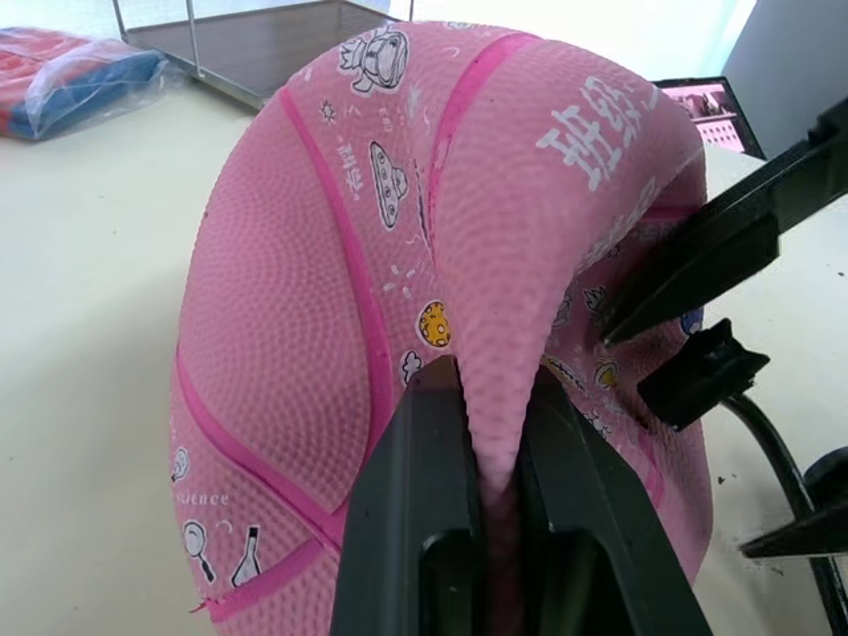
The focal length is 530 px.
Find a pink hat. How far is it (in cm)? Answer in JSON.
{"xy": [399, 265], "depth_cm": 11.4}
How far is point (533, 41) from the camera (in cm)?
8.8
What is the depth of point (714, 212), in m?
0.14
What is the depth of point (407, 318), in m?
0.11
